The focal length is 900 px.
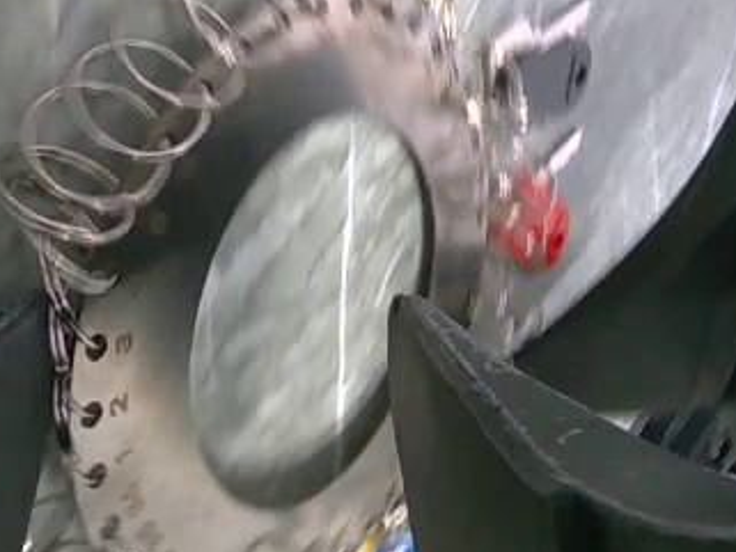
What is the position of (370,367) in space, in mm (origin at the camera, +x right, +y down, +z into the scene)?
(0, 23, 230)

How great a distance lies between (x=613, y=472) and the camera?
81mm

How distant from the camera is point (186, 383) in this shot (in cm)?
17.8

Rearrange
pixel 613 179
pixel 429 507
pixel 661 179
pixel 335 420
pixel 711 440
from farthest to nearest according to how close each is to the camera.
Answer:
pixel 711 440
pixel 661 179
pixel 613 179
pixel 335 420
pixel 429 507

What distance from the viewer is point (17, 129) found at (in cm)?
13.4

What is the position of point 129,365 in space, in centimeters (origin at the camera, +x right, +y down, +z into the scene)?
(-4.4, 1.7, 16.4)

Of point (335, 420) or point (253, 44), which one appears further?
point (335, 420)

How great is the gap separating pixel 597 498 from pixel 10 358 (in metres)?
0.08

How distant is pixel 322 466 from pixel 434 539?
11.1cm

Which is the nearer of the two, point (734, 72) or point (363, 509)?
point (363, 509)

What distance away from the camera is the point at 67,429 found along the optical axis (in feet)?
0.52

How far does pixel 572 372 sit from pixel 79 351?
0.14 m

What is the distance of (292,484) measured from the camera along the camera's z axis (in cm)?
21.8

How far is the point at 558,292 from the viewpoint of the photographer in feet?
0.99

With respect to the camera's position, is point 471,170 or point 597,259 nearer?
point 471,170

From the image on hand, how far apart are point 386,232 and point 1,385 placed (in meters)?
0.12

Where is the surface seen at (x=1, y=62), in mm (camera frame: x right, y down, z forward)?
(-55, -32, 128)

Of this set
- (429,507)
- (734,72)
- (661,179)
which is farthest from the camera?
(734,72)

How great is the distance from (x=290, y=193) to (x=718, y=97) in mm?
239

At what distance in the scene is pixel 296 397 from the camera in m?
0.21

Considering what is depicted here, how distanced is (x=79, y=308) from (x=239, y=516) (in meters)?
0.07

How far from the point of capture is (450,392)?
4.24 inches

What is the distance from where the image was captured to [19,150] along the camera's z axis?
13.5 centimetres
